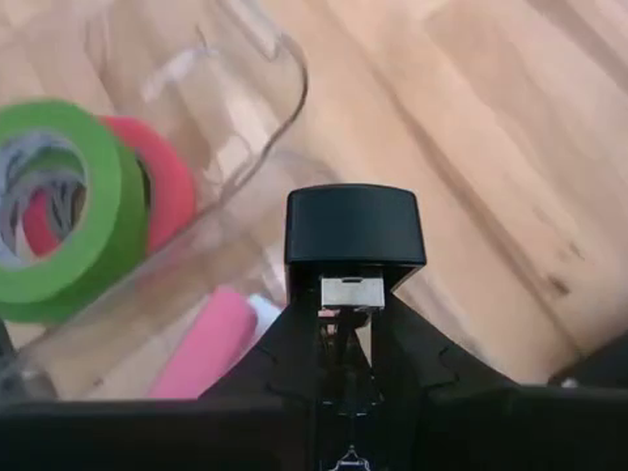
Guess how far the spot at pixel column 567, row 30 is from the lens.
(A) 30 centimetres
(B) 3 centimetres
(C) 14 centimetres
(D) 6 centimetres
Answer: (A) 30 centimetres
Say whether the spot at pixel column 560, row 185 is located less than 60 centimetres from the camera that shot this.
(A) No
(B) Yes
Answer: (B) Yes
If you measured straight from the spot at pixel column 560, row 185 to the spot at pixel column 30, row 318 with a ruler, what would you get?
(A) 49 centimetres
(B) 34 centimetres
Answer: (B) 34 centimetres
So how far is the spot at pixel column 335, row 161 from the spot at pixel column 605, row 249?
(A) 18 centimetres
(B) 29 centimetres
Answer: (A) 18 centimetres
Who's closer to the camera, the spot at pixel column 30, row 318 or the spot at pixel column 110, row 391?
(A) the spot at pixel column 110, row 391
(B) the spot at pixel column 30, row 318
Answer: (B) the spot at pixel column 30, row 318
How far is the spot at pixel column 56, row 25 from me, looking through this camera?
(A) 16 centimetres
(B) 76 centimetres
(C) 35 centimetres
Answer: (C) 35 centimetres
